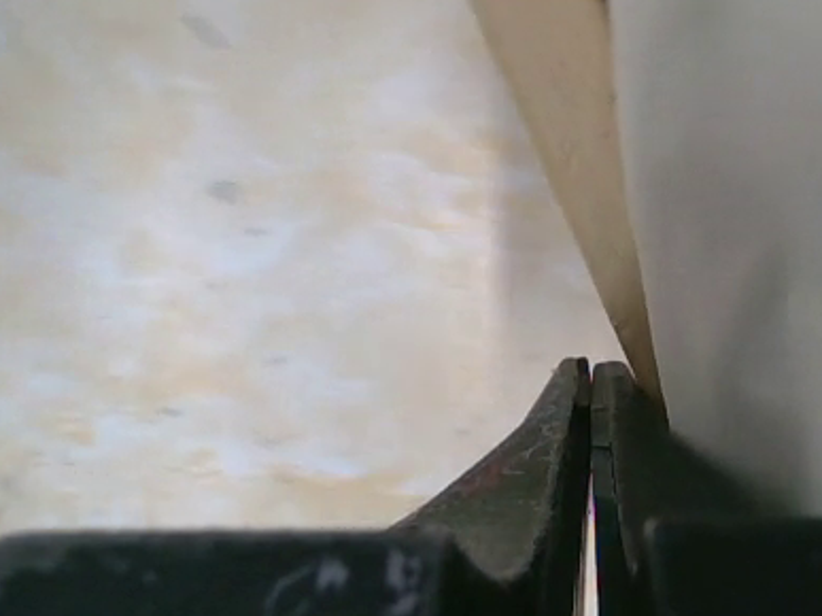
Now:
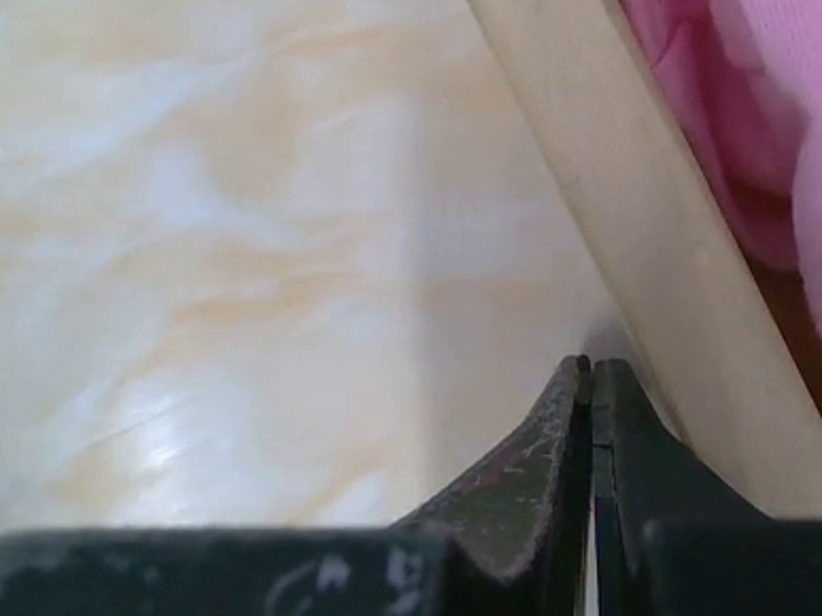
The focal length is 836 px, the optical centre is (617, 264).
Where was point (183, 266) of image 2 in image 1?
out of view
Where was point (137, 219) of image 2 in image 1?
out of view
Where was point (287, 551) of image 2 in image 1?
on the gripper
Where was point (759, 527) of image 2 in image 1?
on the gripper
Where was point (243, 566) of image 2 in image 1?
on the gripper
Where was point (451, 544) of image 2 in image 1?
on the gripper
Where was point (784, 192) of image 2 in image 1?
out of view
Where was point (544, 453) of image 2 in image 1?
on the gripper
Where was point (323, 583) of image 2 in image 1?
on the gripper
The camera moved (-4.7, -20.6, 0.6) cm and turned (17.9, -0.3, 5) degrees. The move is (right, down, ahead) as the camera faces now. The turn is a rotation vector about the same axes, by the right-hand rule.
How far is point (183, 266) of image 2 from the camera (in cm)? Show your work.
Same point in image 1: out of view, so can't triangulate
Estimated depth ~ 14.4 cm
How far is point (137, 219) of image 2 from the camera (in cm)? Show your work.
Same point in image 1: out of view, so can't triangulate
Estimated depth ~ 14.4 cm
